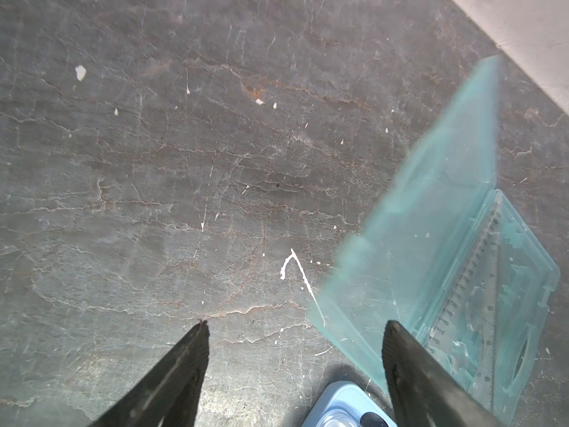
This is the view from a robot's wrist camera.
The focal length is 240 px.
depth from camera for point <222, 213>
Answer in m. 0.196
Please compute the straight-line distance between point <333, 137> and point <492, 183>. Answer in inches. 9.0
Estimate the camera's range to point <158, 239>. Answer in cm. 18.2
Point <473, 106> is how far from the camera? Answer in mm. 293
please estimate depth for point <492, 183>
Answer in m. 0.290
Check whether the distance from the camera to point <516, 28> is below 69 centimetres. yes
